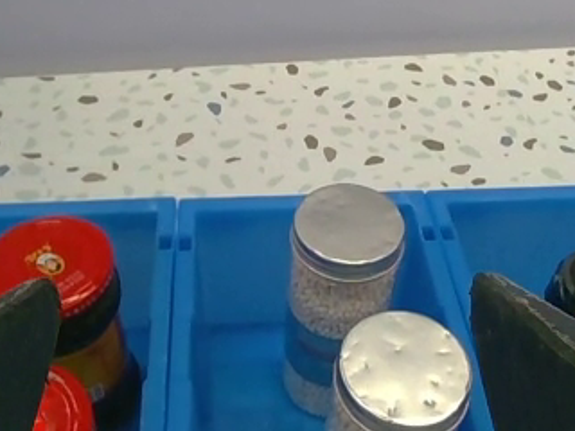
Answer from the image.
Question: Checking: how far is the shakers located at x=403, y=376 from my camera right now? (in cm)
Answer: roughly 29.7cm

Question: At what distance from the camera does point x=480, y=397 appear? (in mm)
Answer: roughly 338mm

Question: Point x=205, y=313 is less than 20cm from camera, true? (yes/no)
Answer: no

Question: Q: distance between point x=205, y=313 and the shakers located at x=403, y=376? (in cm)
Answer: roughly 20.4cm

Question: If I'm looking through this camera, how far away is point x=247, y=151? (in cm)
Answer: roughly 63.1cm

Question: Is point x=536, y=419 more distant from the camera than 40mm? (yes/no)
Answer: yes

